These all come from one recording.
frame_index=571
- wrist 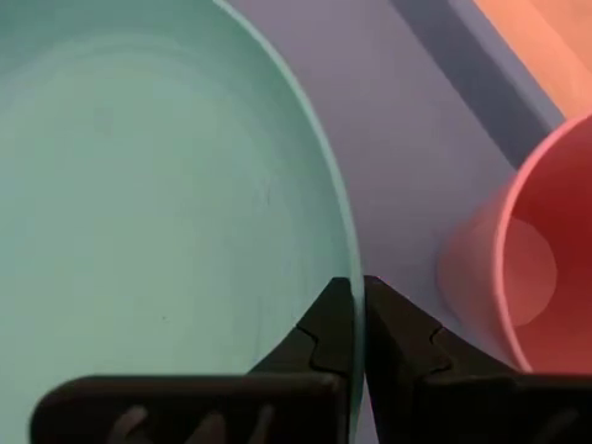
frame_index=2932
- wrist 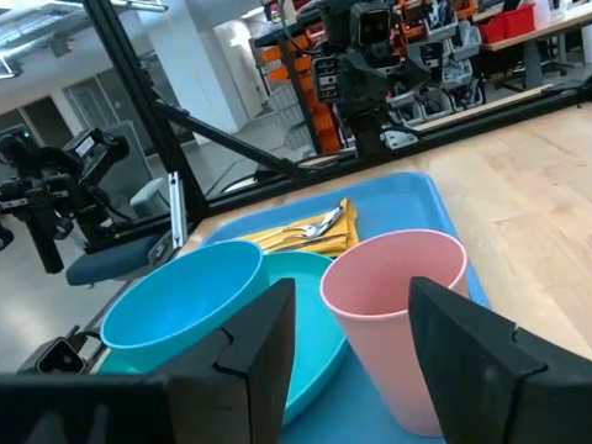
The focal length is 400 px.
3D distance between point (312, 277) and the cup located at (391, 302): 17.0 centimetres
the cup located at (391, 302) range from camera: 24.7 centimetres
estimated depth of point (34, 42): 468.3 centimetres
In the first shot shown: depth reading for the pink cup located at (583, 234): 15.8 centimetres
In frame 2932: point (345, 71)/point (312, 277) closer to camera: point (312, 277)
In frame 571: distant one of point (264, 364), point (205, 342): point (205, 342)
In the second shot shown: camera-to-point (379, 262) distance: 24.6 centimetres
